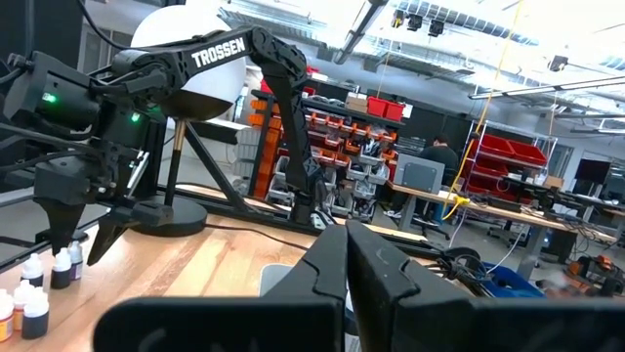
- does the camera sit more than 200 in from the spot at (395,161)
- No.
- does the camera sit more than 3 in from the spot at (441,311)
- No.
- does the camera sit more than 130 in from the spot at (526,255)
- No.
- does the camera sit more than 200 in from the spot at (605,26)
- No.
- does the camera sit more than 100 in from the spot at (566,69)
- Yes.
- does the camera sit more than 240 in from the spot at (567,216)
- No.
